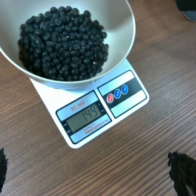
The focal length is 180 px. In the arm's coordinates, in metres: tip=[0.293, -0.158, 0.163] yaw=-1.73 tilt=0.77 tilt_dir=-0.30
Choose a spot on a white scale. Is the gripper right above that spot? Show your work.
White scale: pixel (97, 109)
Where the gripper would land: (76, 156)
Error right in the picture ~ 0.030 m
Error up in the picture ~ 0.068 m
Picture right, in the arm's axes = (cos(yaw), sin(yaw)) = (cos(-1.73), sin(-1.73)) = (-0.159, -0.987)
Picture up, in the arm's axes = (-sin(yaw), cos(yaw)) = (0.987, -0.159)
Move = error right * picture right + error up * picture up = 0.030 * (-0.159, -0.987) + 0.068 * (0.987, -0.159) = (0.062, -0.040) m
New position = tip + move = (0.293, -0.158) + (0.062, -0.040) = (0.355, -0.198) m
Distance to move = sqrt(0.062**2 + (-0.040)**2) = 0.074 m
Lined up (within 0.02 m)? 0.074 >= 0.02, so no
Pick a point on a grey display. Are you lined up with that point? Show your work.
Grey display: pixel (88, 115)
Where the gripper would land: (76, 156)
Error right in the picture ~ 0.015 m
Error up in the picture ~ 0.058 m
Picture right, in the arm's axes = (cos(yaw), sin(yaw)) = (cos(-1.73), sin(-1.73)) = (-0.159, -0.987)
Picture up, in the arm's axes = (-sin(yaw), cos(yaw)) = (0.987, -0.159)
Move = error right * picture right + error up * picture up = 0.015 * (-0.159, -0.987) + 0.058 * (0.987, -0.159) = (0.055, -0.024) m
New position = tip + move = (0.293, -0.158) + (0.055, -0.024) = (0.348, -0.182) m
Distance to move = sqrt(0.055**2 + (-0.024)**2) = 0.060 m
Lined up (within 0.02 m)? 0.060 >= 0.02, so no
